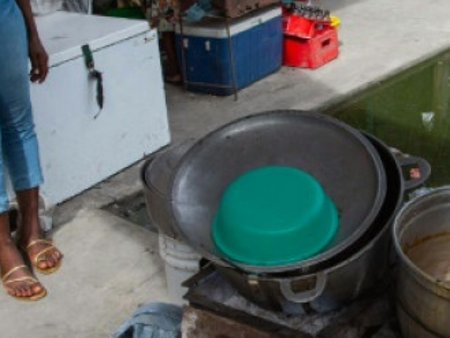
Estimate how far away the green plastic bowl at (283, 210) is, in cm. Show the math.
Endpoints: (211, 221), (339, 221)
True size ≈ 32.7 cm
Apparent size = 339 - 211 = 128 px
Focal length ≈ 830 px
Depth = focal length × true size / apparent size = 830 × 32.7 / 128 = 212.0 cm
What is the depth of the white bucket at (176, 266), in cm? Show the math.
Endpoints: (174, 238), (174, 299)
True size ≈ 21.1 cm
Apparent size = 299 - 238 = 61 px
Depth = focal length × true size / apparent size = 830 × 21.1 / 61 = 287.1 cm
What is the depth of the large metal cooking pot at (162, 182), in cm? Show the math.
Endpoints: (189, 140), (176, 240)
True size ≈ 33.3 cm
Apparent size = √((189 - 176)² + (240 - 140)²) = 101 px
Depth = focal length × true size / apparent size = 830 × 33.3 / 101 = 273.7 cm
